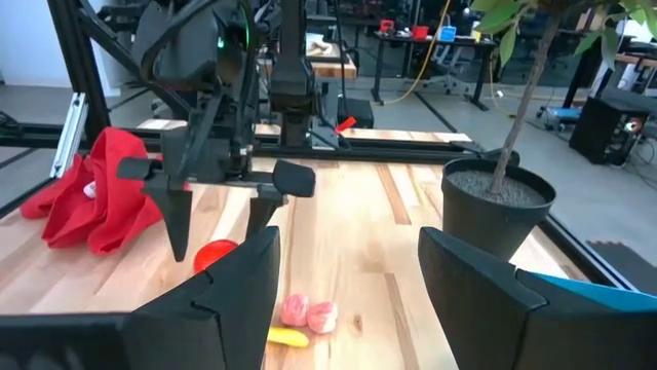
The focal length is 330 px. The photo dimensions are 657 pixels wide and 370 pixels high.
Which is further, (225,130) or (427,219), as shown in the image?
(427,219)

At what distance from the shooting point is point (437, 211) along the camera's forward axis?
1.616 feet

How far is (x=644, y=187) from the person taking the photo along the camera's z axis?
7.982 ft

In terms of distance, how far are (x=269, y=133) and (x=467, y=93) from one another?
4.337 meters

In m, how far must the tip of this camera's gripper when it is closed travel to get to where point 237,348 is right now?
0.053

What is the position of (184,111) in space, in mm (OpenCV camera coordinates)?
(-249, -127, 587)

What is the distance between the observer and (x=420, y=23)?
3.633 metres

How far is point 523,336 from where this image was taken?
0.061 meters

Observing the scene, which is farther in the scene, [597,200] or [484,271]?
[597,200]

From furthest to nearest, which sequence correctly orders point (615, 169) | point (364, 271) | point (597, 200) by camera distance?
point (615, 169)
point (597, 200)
point (364, 271)

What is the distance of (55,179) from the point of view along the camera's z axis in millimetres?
514

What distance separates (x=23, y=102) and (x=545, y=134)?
521.2cm

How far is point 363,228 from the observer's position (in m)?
0.447

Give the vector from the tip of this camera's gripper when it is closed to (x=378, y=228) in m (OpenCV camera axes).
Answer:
(0.060, 0.042, 0.340)

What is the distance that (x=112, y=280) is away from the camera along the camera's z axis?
342 millimetres

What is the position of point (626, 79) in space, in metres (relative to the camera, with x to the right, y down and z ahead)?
(2.865, -0.988, 3.148)

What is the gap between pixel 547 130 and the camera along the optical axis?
3.522 meters

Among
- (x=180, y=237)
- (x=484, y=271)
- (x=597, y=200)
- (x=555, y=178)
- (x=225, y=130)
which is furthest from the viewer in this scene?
(x=555, y=178)

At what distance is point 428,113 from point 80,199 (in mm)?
3607

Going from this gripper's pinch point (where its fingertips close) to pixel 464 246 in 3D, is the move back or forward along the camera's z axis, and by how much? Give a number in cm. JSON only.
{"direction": "back", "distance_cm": 2.0}

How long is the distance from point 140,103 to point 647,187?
4.503 m

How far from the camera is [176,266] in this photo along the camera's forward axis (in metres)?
0.364

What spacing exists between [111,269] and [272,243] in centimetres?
34.9

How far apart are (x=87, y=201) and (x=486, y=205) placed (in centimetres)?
43.4

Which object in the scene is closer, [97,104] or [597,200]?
[97,104]

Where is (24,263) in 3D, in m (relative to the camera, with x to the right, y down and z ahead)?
(-0.323, 0.086, 0.354)

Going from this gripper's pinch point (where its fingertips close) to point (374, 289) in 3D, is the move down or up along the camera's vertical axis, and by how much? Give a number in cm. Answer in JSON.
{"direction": "down", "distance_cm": 9.3}
